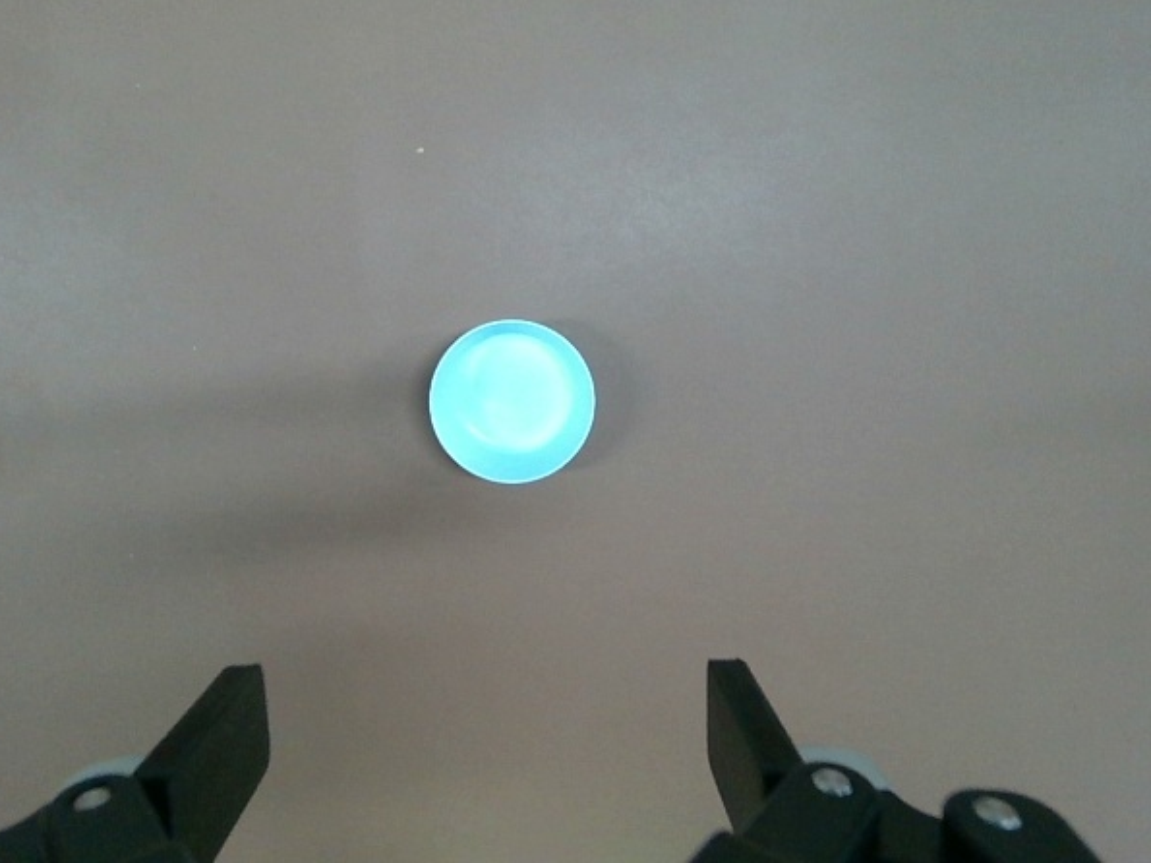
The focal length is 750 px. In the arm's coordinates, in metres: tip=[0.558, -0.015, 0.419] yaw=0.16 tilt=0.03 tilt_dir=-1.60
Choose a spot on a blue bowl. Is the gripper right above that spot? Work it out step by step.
Blue bowl: at (513, 393)
Spot straight below the gripper: (521, 396)
Error right in the image: about -0.006 m
Error up in the image: about 0.002 m
Image right, in the arm's axes = (cos(yaw), sin(yaw)) = (cos(0.16), sin(0.16)) = (0.987, 0.159)
Image up, in the arm's axes = (-sin(yaw), cos(yaw)) = (-0.159, 0.987)
Move = error right * image right + error up * image up = -0.006 * (0.987, 0.159) + 0.002 * (-0.159, 0.987) = (-0.006, 0.001) m
Goal = tip + move = (0.558, -0.015) + (-0.006, 0.001) = (0.552, -0.014) m
Length of the move = sqrt((-0.006)^2 + 0.001^2) = 0.006 m
Lined up (within 0.02 m)? 0.006 < 0.02, so yes
